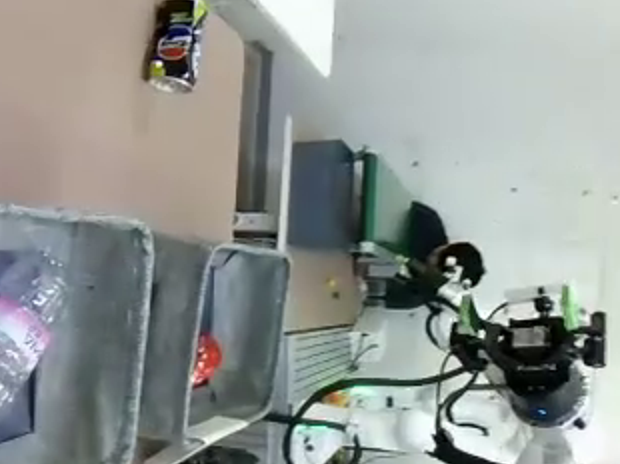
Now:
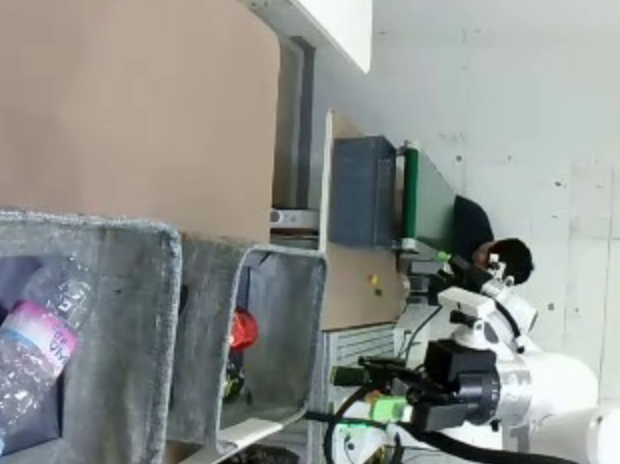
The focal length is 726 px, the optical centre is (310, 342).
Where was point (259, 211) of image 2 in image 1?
[224, 211]
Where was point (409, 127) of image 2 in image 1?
[366, 131]
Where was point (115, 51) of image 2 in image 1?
[88, 50]
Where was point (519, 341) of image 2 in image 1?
moved
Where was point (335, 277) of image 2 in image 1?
[295, 278]
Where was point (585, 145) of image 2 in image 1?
[541, 150]
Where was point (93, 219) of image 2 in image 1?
[70, 214]
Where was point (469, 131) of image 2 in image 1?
[426, 136]
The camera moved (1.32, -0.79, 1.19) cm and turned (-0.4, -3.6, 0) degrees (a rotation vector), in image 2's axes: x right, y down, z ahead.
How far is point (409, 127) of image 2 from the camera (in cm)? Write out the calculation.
Match in image 1: (366, 131)
Lens distortion: too large to triangulate
Depth by eye ≈ 353.9 cm
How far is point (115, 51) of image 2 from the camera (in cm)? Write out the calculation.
Match in image 1: (88, 50)
Lens distortion: too large to triangulate
Depth by eye ≈ 63.3 cm
